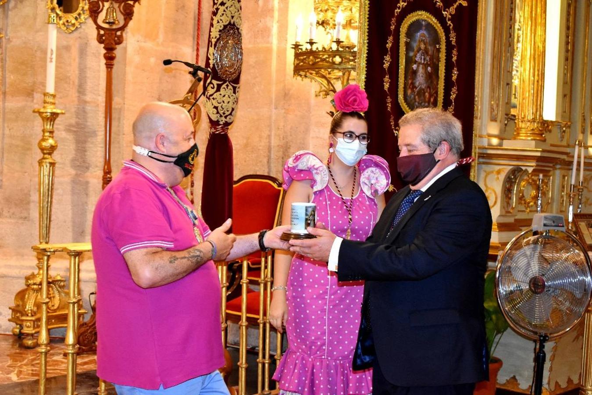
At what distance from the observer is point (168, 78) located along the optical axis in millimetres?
6668

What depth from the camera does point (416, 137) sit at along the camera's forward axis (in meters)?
3.05

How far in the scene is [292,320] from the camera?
376cm

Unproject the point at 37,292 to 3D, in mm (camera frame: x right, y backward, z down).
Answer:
(-1967, -5902, 721)

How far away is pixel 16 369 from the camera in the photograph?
17.1 ft

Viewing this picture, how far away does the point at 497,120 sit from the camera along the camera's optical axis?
5.90 meters

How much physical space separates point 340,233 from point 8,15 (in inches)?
164

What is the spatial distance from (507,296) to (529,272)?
166 mm

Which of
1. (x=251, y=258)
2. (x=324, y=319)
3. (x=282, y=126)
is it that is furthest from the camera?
(x=282, y=126)

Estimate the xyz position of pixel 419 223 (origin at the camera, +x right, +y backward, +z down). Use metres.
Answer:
(0.47, -2.99, 0.10)

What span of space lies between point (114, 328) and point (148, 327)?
137mm

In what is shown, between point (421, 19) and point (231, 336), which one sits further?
point (231, 336)

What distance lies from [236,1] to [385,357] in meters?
2.52

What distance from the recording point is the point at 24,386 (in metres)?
4.85

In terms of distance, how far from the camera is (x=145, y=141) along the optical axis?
2906 millimetres

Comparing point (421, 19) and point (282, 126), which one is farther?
point (282, 126)

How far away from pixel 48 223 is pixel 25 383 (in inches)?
40.4

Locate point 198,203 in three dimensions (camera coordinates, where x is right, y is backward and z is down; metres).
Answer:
(-0.86, -6.85, 0.05)

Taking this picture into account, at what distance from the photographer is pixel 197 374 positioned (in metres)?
2.80

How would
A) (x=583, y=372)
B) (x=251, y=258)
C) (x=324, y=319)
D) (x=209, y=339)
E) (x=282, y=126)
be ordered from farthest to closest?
(x=282, y=126) > (x=251, y=258) > (x=583, y=372) > (x=324, y=319) > (x=209, y=339)

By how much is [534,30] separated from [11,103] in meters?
4.28

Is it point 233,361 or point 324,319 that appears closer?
point 324,319

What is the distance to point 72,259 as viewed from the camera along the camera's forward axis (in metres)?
3.49
